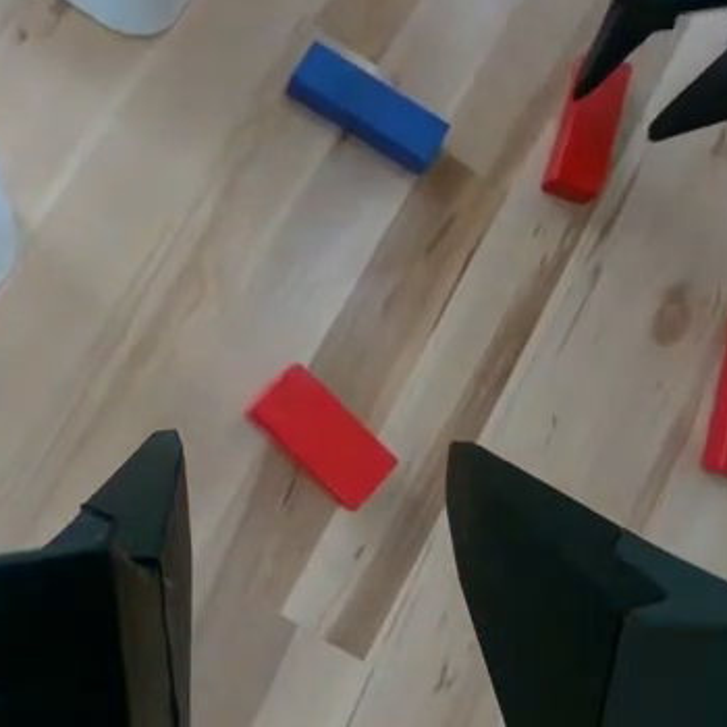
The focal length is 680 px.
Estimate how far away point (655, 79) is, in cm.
36.1
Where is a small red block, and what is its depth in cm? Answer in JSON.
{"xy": [300, 414], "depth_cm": 28.2}
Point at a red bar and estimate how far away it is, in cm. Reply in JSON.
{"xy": [590, 117], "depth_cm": 33.4}
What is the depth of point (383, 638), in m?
0.305
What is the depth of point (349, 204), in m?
0.322
